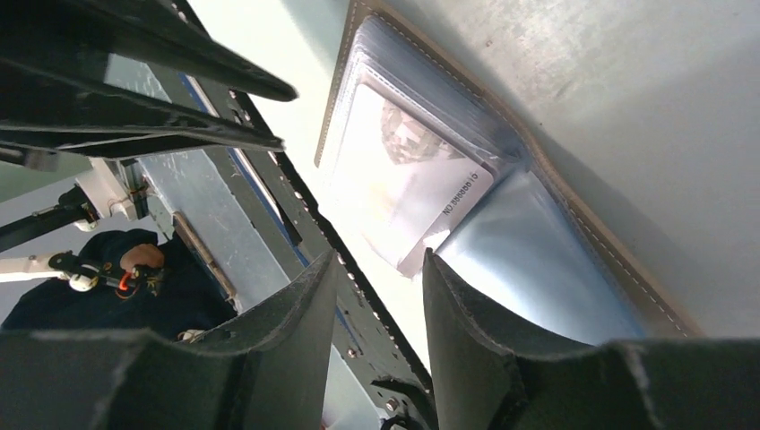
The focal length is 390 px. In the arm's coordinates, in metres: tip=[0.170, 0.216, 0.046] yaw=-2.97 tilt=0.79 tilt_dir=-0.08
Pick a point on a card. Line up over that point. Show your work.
Card: pixel (401, 184)
Going straight down, the gripper lands at: (405, 239)
Gap right in the image ≈ -0.003 m
Gap up in the image ≈ 0.027 m
Image right, in the arm's axes = (cos(yaw), sin(yaw)) = (cos(-2.97), sin(-2.97)) = (-0.985, -0.171)
Image up, in the arm's axes = (-sin(yaw), cos(yaw)) = (0.171, -0.985)
Move = gap right × image right + gap up × image up = -0.003 × (-0.985, -0.171) + 0.027 × (0.171, -0.985) = (0.008, -0.026) m
Target = tip + move = (0.170, 0.216) + (0.008, -0.026) = (0.178, 0.190) m
Distance to move = √(0.008² + (-0.026)²) = 0.027 m
Lined up before the move (within 0.02 m)? 0.027 ≥ 0.02, so no
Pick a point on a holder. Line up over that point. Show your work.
Holder: pixel (618, 260)
Going straight down, the gripper lands at: (405, 239)
Gap right in the image ≈ 0.068 m
Gap up in the image ≈ 0.022 m (measured parallel to the ground, though from here the point appears below the landing spot)
Image right, in the arm's axes = (cos(yaw), sin(yaw)) = (cos(-2.97), sin(-2.97)) = (-0.985, -0.171)
Image up, in the arm's axes = (-sin(yaw), cos(yaw)) = (0.171, -0.985)
Move = gap right × image right + gap up × image up = 0.068 × (-0.985, -0.171) + 0.022 × (0.171, -0.985) = (-0.063, -0.033) m
Target = tip + move = (0.170, 0.216) + (-0.063, -0.033) = (0.107, 0.183) m
Distance to move = √((-0.063)² + (-0.033)²) = 0.071 m
Lined up before the move (within 0.02 m)? 0.071 ≥ 0.02, so no
